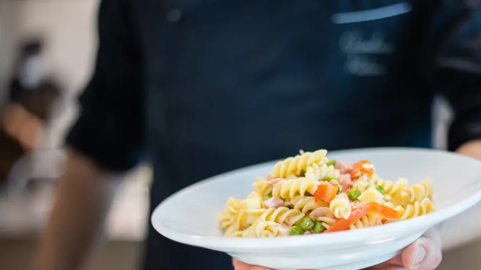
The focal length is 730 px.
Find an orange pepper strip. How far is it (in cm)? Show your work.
Pixel: (351, 218)
Endpoints: (325, 231), (369, 204)
Size in pixels = sqrt((369 - 325)**2 + (231 - 204)**2) = 52 px
Real size ~ 4.0 cm
Depth = focal length * real size / size in pixels = 730 * 4.0 / 52 = 56.2 cm
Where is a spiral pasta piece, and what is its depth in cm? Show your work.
Pixel: (298, 164)
Endpoints: (271, 173), (326, 153)
Size in pixels = sqrt((326 - 271)**2 + (173 - 153)**2) = 59 px
Real size ~ 5.1 cm
Depth = focal length * real size / size in pixels = 730 * 5.1 / 59 = 63.1 cm
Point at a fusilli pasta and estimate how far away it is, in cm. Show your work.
Pixel: (321, 199)
Endpoints: (216, 216), (431, 189)
Size in pixels = sqrt((431 - 216)**2 + (216 - 189)**2) = 217 px
Real size ~ 17.7 cm
Depth = focal length * real size / size in pixels = 730 * 17.7 / 217 = 59.5 cm
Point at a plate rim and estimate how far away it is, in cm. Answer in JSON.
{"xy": [322, 237], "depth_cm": 47.9}
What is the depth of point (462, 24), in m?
0.828
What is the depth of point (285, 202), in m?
0.617
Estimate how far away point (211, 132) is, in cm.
91.5
